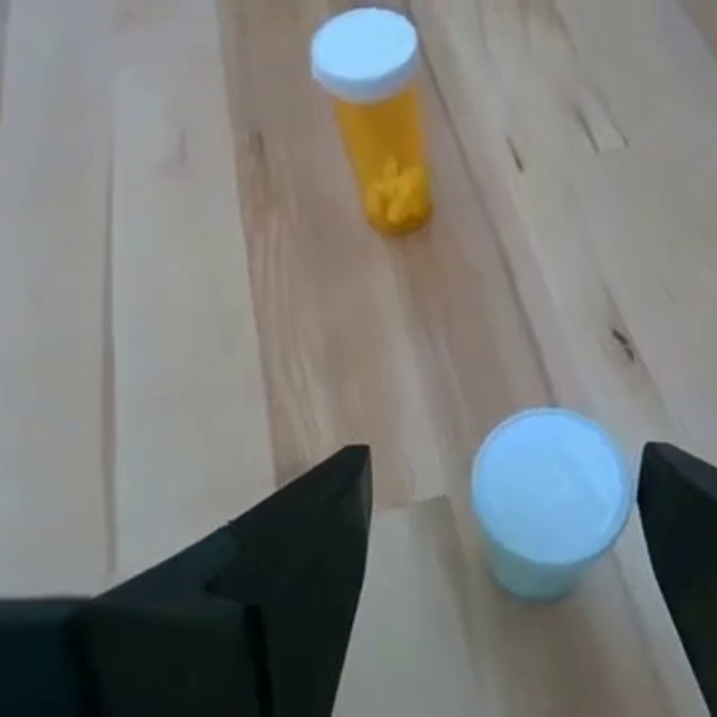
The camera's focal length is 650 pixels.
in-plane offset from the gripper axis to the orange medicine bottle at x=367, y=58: 3 centimeters to the left, then 7 centimeters up
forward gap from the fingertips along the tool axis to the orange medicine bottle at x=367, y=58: 7 centimeters
